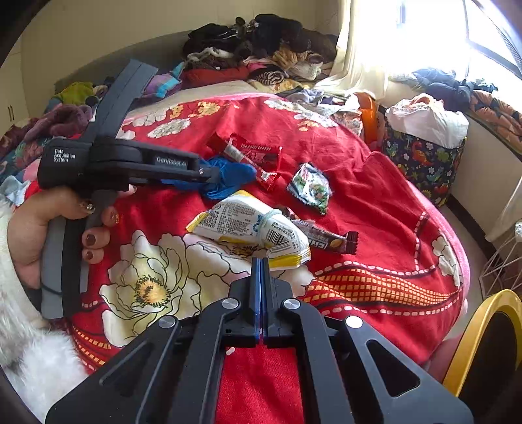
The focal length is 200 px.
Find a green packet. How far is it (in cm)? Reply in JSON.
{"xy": [312, 188], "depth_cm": 21.3}
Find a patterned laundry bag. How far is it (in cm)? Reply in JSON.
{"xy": [424, 153], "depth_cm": 70.2}
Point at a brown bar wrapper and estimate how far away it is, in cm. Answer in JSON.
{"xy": [326, 240], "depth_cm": 16.1}
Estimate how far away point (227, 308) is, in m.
0.074
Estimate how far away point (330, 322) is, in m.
0.070
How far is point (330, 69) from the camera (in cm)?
127.9
